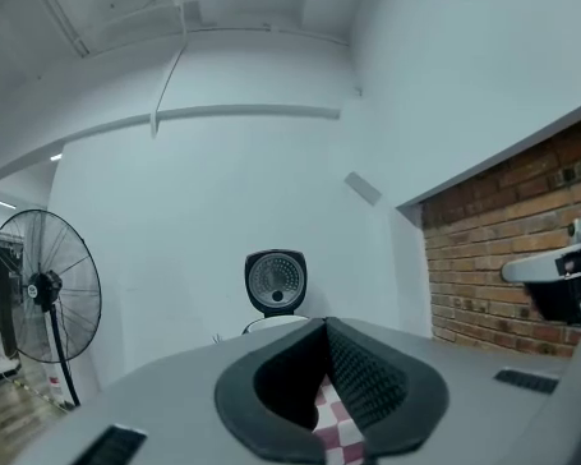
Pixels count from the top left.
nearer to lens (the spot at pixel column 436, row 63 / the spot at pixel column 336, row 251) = the spot at pixel column 436, row 63
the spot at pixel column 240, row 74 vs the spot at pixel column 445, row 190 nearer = the spot at pixel column 445, row 190
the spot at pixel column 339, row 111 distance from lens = 113.2 cm
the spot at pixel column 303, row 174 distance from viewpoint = 109.4 cm
